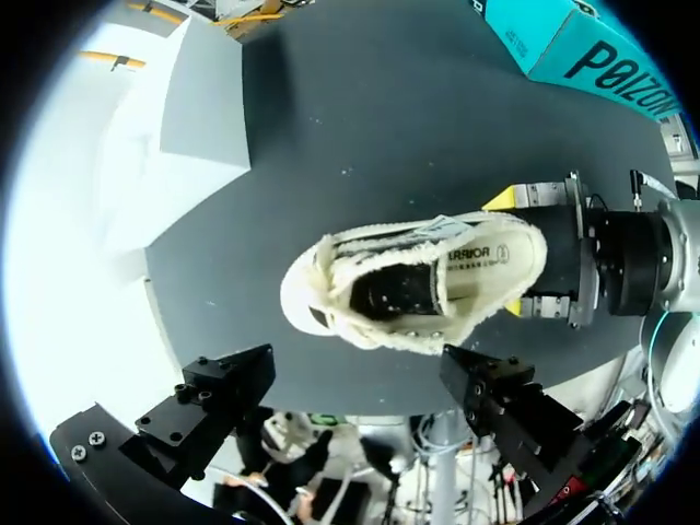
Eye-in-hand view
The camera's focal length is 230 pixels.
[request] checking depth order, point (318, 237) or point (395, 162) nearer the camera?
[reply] point (395, 162)
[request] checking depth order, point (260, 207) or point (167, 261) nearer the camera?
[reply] point (260, 207)
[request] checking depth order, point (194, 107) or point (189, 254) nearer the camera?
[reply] point (194, 107)
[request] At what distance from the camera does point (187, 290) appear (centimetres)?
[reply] 34.3
